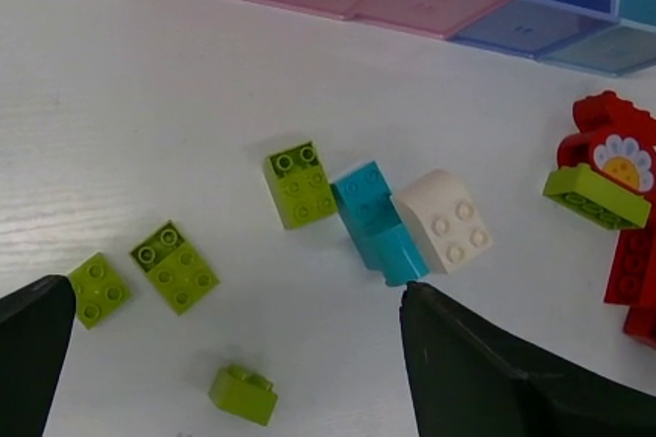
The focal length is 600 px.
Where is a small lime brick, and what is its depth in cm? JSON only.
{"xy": [99, 287], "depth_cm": 33.2}
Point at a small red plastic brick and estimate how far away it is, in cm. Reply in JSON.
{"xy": [643, 322], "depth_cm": 42.7}
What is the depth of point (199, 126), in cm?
36.9
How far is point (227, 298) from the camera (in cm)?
36.9
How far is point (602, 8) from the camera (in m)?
0.37
